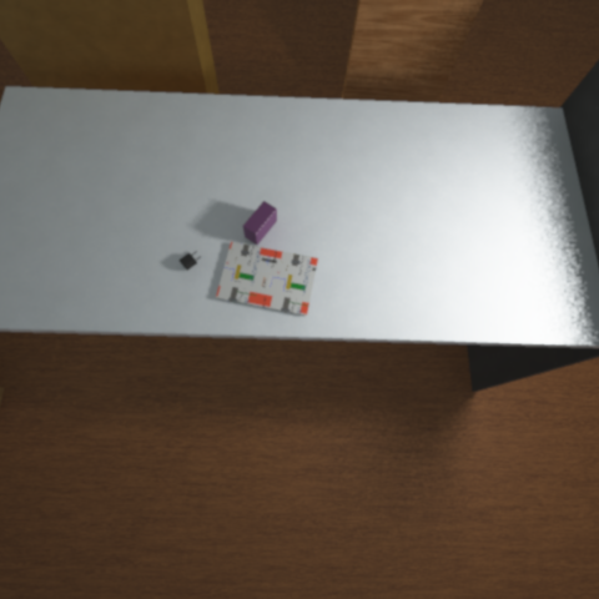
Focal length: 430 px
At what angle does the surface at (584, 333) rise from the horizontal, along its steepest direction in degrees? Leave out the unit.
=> 0
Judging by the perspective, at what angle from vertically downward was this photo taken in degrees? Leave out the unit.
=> 19
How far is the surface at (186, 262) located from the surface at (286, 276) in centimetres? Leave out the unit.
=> 26.5
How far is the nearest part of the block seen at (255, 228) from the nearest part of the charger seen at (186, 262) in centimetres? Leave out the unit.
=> 13.0
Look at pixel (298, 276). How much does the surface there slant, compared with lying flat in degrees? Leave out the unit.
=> 0
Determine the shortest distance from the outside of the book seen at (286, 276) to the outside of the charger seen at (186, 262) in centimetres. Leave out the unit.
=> 6.6
